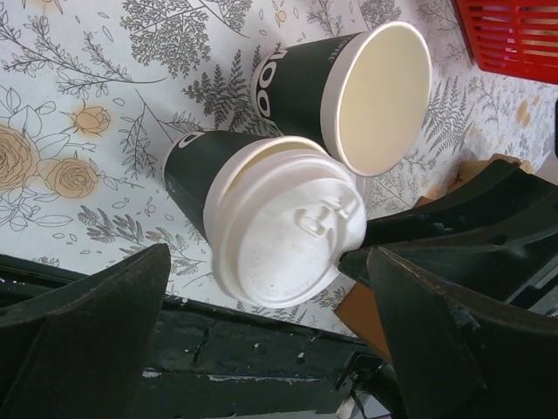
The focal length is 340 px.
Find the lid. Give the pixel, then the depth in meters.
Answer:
(288, 230), 0.166 meters

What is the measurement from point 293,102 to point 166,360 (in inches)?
10.24

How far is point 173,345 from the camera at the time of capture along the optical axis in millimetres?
320

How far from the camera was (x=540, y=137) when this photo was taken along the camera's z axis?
68.7 cm

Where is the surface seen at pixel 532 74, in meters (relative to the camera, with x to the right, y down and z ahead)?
(0.299, -0.158, 0.388)

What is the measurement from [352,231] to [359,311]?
0.950 ft

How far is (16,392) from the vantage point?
6.3 centimetres

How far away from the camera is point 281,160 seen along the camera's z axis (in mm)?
160

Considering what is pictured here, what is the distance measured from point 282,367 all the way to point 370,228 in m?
0.298

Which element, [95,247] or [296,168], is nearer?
[296,168]

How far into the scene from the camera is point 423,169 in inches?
18.23

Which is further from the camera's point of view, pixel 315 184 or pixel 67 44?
pixel 67 44

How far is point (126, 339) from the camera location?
0.354ft

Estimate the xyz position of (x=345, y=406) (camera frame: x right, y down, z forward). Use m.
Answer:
(0.126, 0.332, 0.582)

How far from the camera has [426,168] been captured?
468 mm

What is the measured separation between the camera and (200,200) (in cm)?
18.0

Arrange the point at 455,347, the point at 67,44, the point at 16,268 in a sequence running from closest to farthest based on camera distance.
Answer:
1. the point at 455,347
2. the point at 67,44
3. the point at 16,268

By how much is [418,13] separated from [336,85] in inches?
9.79
